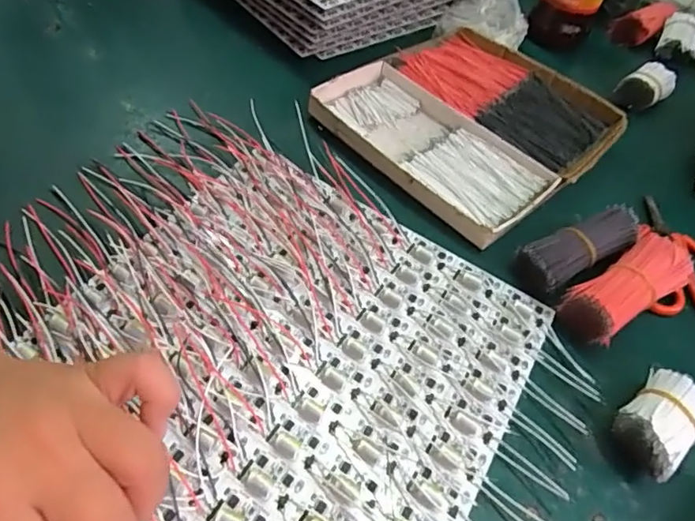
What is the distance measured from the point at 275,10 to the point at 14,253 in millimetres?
321

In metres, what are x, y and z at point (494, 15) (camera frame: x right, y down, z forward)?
(0.148, -0.250, 0.543)

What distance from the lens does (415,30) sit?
0.562m

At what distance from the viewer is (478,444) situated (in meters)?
0.296

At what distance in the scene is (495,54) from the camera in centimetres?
50.5

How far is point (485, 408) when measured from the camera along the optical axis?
12.12 inches

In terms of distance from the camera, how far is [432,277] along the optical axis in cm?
35.7

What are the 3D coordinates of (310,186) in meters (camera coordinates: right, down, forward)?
(-0.027, -0.053, 0.380)

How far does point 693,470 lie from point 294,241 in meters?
0.253

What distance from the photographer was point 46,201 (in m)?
0.349

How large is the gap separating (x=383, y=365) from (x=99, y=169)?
0.240 metres

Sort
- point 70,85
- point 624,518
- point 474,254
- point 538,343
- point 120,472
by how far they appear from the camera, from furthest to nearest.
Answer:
1. point 70,85
2. point 474,254
3. point 538,343
4. point 624,518
5. point 120,472

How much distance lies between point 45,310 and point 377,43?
0.404 meters

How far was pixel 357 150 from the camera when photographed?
41.6cm

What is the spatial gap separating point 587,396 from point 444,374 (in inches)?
3.17

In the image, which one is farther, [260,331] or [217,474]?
[260,331]

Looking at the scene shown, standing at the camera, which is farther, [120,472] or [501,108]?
[501,108]

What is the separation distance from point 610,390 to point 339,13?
352 millimetres

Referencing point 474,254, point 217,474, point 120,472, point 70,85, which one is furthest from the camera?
point 70,85

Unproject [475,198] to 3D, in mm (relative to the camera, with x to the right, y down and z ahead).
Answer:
(91, -46, 396)

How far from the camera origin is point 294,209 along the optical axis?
36.7cm

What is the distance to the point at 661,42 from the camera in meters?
0.565
